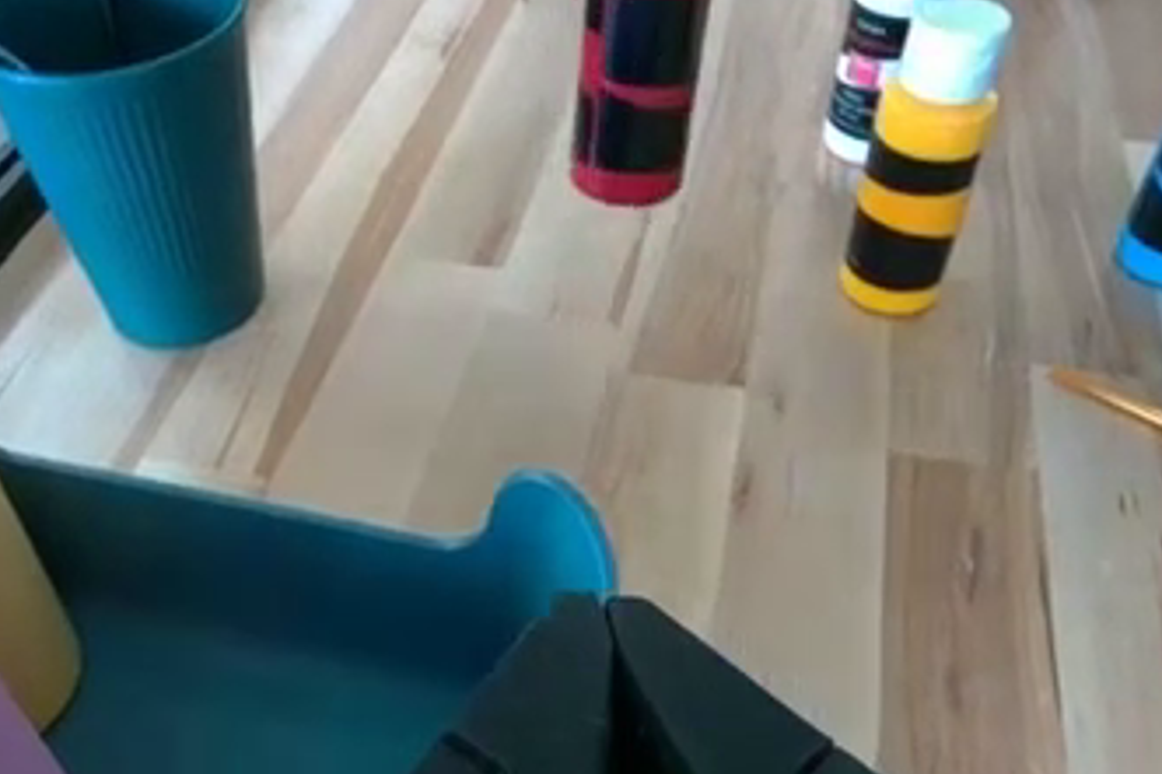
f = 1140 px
**Question:** I need to know whether the teal cup is too wide for fingers that open to 0.04 m. Is it? Return a boolean.
**Answer:** True

**Question:** Please say which way the teal cup must be moved horizontally for it to be centred in this photo.
**Answer:** right

